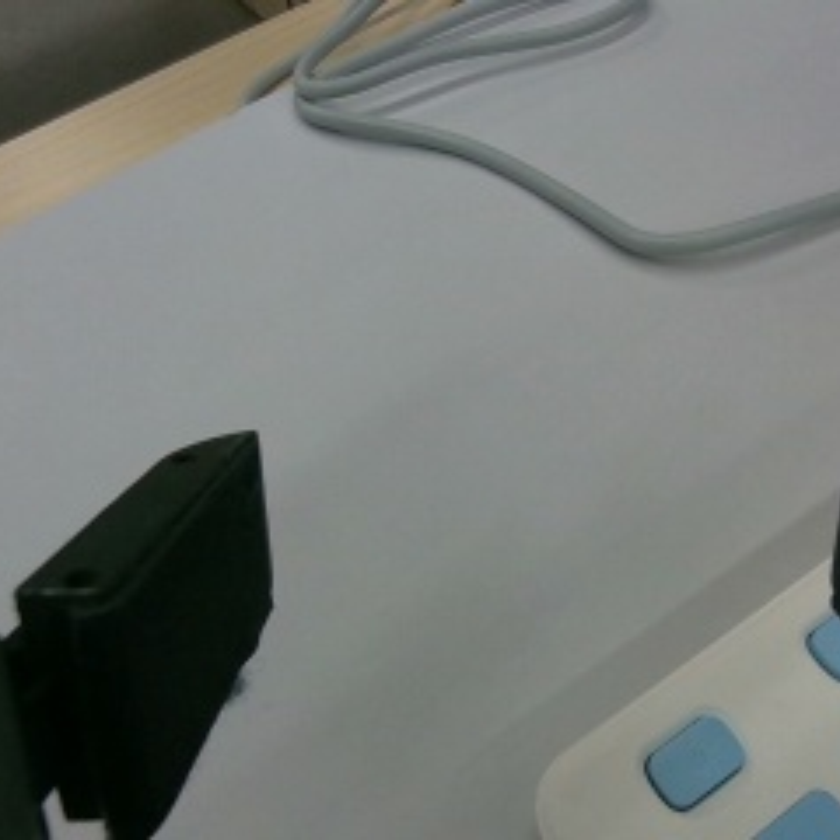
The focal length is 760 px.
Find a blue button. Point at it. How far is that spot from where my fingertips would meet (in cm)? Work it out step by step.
Where the fingertips would meet: pixel (558, 470), depth ≈ 11.4 cm
Blue button: pixel (691, 764), depth ≈ 14.7 cm
Ahead = object depth − fingertip depth = 14.7 − 11.4 = 3.3 cm
Right of the fingertips ≈ 2.9 cm
Down from the fingertips ≈ 5.9 cm
Distance = √(ahead² + right² + down²) = √(3.3² + 2.9² + 5.9²) = 7.4 cm
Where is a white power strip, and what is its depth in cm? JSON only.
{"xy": [757, 743], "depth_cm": 14.8}
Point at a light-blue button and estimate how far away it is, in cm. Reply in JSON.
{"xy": [820, 806], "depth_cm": 14.1}
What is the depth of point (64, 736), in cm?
6.7
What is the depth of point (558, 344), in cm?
24.1
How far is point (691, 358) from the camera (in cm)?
23.3
